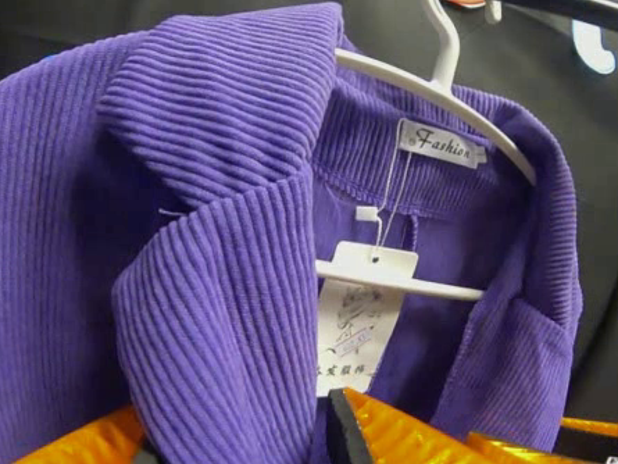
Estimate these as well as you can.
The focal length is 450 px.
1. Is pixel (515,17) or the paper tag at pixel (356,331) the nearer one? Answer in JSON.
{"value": "paper tag at pixel (356,331)"}
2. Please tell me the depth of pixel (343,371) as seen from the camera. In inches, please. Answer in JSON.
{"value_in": 8.5}
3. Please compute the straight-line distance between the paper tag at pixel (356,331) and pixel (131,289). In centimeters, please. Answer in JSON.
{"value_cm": 13.3}
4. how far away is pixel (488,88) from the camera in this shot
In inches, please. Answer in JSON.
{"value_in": 28.7}
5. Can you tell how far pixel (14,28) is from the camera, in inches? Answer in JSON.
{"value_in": 22.1}
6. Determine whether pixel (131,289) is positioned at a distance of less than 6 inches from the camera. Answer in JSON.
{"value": true}
